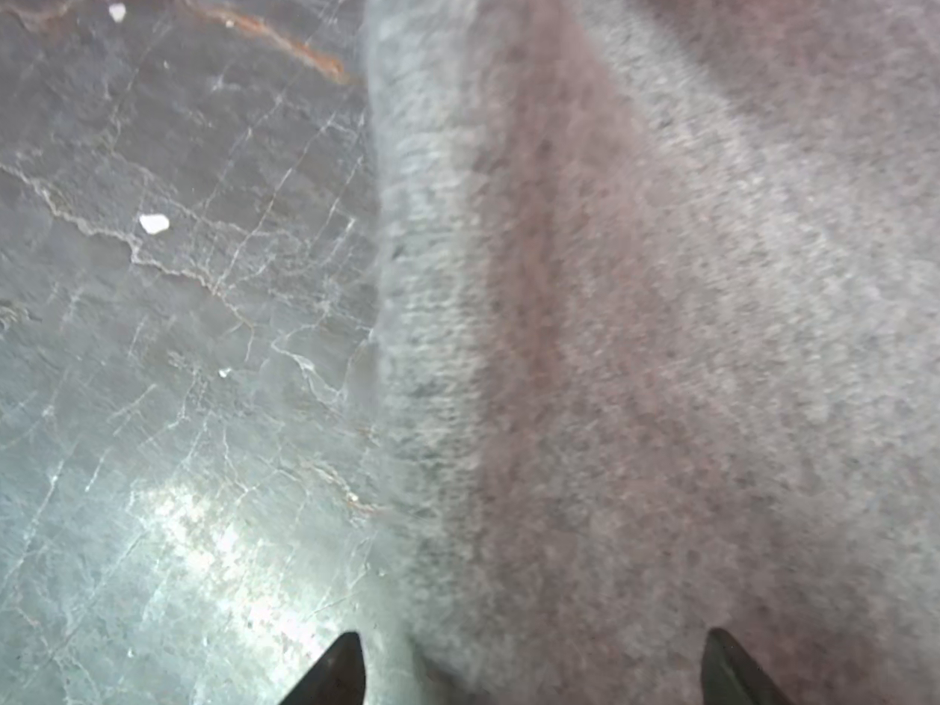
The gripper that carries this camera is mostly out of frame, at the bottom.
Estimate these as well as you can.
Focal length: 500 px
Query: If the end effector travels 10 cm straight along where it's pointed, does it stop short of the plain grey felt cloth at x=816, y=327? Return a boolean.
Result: False
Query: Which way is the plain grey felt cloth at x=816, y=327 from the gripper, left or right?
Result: I'd say right.
